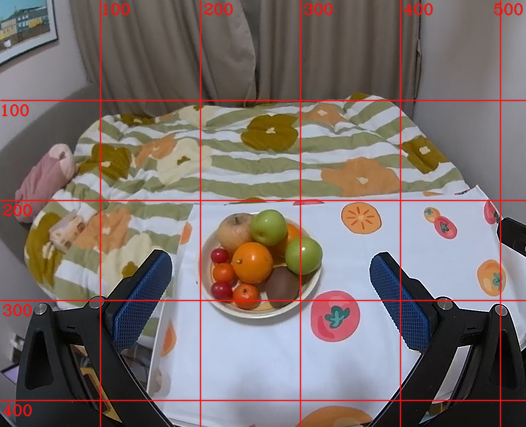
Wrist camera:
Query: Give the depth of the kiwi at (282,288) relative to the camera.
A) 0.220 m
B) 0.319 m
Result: B
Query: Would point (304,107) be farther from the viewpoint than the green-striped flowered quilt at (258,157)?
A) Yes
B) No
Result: A
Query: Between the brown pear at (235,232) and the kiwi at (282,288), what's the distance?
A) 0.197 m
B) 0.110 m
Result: B
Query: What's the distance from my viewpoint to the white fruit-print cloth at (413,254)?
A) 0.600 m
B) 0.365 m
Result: B
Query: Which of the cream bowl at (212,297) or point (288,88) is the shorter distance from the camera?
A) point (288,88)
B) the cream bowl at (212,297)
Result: B
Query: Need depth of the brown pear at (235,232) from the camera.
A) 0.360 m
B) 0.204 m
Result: A
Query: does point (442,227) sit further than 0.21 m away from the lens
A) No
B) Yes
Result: B
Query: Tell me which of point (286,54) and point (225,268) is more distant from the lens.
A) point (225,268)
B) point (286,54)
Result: B
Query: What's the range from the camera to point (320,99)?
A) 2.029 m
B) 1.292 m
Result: B
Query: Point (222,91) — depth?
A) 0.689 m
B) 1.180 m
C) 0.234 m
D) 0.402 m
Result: B
